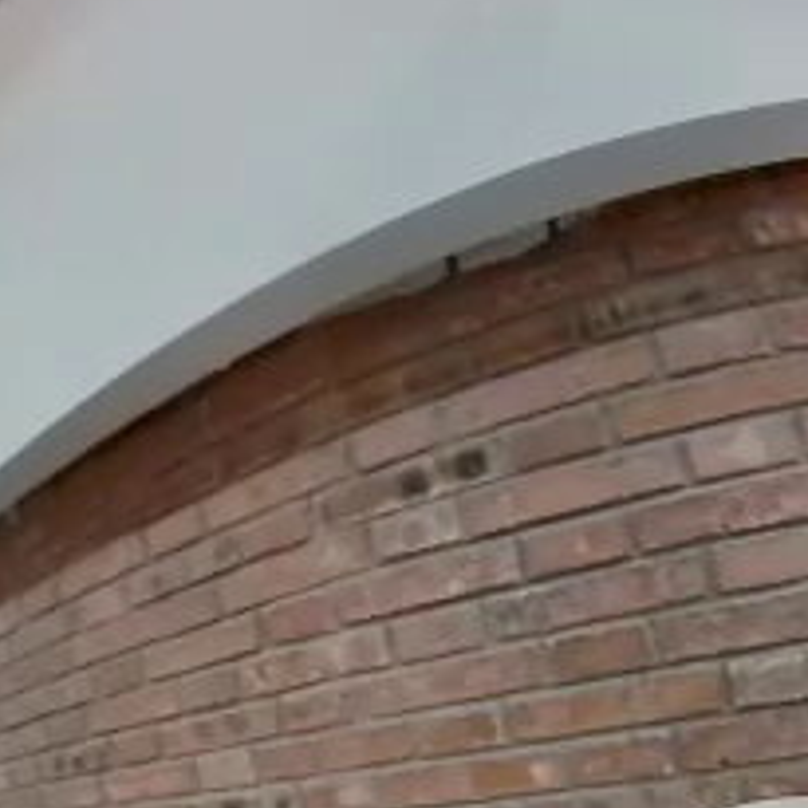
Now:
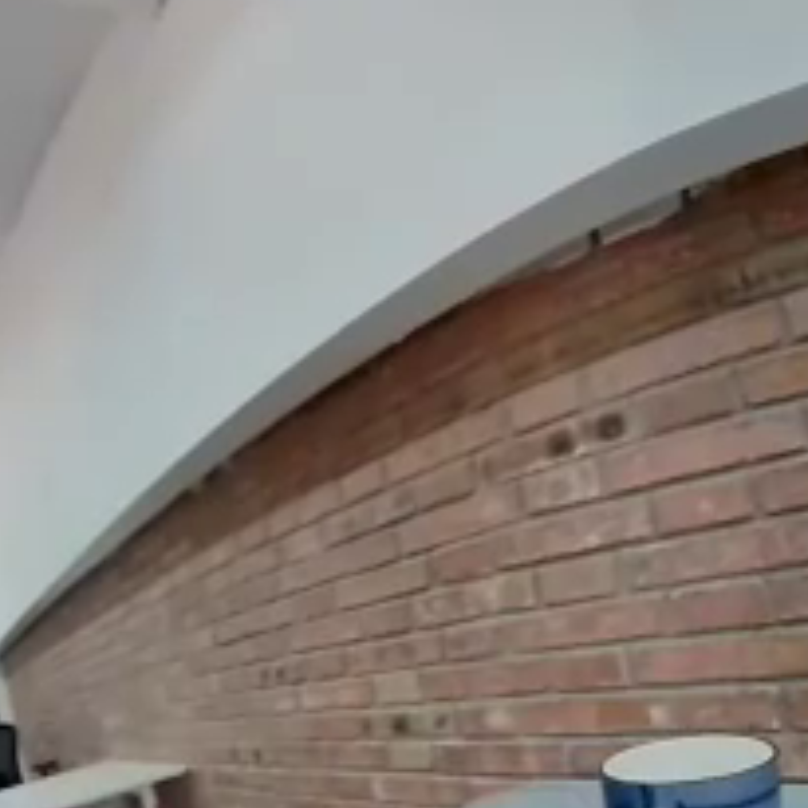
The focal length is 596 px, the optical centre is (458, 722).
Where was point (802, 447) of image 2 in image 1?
[678, 483]
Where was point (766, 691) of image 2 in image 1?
[656, 736]
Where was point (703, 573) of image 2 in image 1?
[581, 618]
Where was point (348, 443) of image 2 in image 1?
[158, 487]
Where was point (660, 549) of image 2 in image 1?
[531, 594]
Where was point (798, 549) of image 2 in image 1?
[680, 587]
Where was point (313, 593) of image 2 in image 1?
[116, 663]
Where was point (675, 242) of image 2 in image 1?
[540, 273]
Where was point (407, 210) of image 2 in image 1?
[250, 217]
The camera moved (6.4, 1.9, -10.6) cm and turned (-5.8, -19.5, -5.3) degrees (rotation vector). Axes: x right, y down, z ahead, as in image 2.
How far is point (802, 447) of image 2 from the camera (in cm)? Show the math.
In image 1: (678, 483)
Lens distortion: too large to triangulate
Depth by eye ≈ 52.4 cm
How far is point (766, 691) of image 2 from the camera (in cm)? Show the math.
In image 1: (656, 736)
Lens distortion: too large to triangulate
Depth by eye ≈ 60.9 cm
